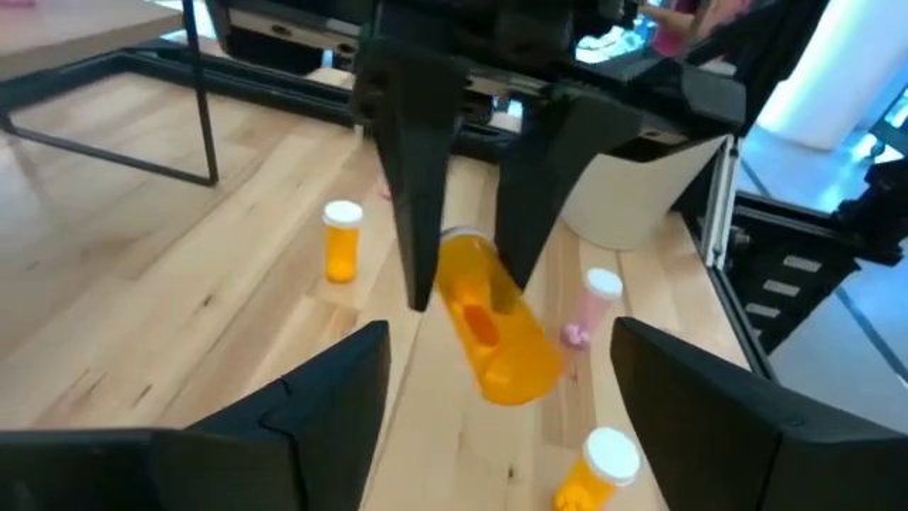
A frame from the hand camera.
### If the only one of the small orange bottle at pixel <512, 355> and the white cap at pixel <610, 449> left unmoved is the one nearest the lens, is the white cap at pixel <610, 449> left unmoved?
no

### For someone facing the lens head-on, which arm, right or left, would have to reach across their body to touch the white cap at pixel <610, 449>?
right

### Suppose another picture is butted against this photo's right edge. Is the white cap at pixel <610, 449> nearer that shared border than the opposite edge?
yes

